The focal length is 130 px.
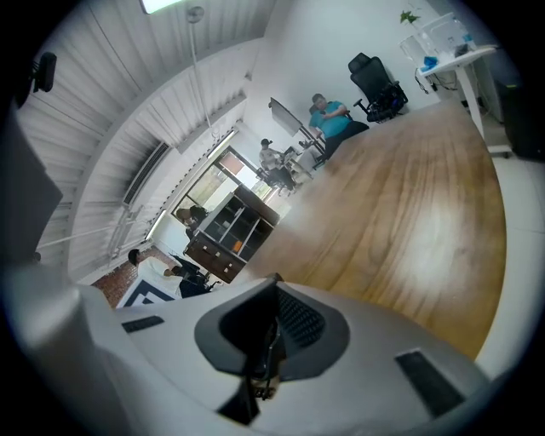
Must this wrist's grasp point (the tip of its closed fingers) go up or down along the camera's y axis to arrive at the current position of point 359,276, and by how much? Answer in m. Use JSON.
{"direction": "down", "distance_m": 0.034}

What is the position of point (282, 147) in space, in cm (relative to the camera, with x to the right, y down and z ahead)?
(23.2, -199.8, 346.9)

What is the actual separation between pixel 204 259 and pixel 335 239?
1.42 meters

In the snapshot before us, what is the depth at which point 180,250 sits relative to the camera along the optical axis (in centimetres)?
339.5

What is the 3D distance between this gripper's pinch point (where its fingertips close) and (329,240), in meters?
0.19

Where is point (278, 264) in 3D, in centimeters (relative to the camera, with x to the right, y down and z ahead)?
(1.0, 13.1, 33.4)

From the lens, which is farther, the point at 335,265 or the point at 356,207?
the point at 356,207

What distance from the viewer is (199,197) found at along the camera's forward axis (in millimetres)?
3486

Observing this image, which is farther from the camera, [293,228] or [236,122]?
[236,122]

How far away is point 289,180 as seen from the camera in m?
2.79

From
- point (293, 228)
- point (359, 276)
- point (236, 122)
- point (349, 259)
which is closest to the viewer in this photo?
point (359, 276)

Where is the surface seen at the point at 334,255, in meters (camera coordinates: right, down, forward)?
(0.110, 0.073, 0.217)

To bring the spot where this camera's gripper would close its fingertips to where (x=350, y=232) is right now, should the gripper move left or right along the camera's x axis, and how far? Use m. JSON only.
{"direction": "right", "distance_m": 0.150}

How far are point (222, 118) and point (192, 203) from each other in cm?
249.4

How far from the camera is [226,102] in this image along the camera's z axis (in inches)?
91.76

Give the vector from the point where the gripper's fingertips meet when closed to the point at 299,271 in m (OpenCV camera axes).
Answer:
(0.060, 0.065, 0.152)

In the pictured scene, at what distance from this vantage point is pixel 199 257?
1.25 meters

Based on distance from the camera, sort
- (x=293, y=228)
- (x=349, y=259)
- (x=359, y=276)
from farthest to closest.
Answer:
(x=293, y=228) > (x=349, y=259) > (x=359, y=276)

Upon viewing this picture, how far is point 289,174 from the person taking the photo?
276.5 centimetres

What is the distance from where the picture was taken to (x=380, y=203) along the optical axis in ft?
0.66

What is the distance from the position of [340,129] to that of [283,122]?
50.09 inches

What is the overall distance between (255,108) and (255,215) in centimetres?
289.9

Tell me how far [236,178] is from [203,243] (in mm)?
2828

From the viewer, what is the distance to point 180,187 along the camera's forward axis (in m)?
3.22

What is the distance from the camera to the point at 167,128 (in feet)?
5.13

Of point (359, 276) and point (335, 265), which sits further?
point (335, 265)

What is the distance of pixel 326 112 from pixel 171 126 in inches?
99.81
